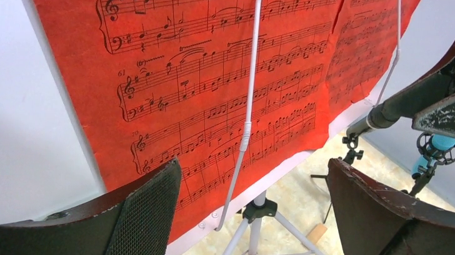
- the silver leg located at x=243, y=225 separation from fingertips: 34.6 cm
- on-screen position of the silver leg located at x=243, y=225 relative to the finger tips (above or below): below
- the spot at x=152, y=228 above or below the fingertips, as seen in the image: below
